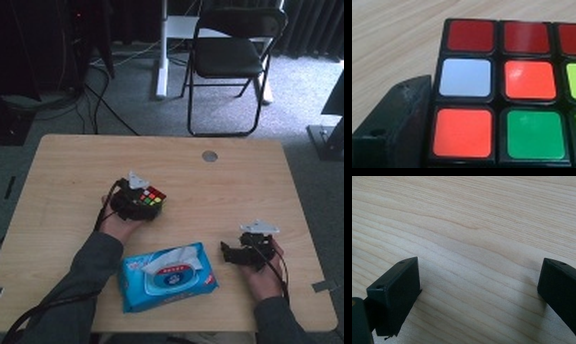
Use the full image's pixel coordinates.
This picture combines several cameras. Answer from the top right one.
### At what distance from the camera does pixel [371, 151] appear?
2.8 inches.

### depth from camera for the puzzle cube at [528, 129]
3.5 inches.

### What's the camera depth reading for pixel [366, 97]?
7.3 inches.

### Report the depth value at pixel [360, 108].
7.1 inches.

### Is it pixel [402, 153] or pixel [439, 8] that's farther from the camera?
Pixel [439, 8].

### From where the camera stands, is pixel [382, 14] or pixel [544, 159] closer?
Pixel [544, 159].

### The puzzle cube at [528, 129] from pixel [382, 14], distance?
6.0 inches.

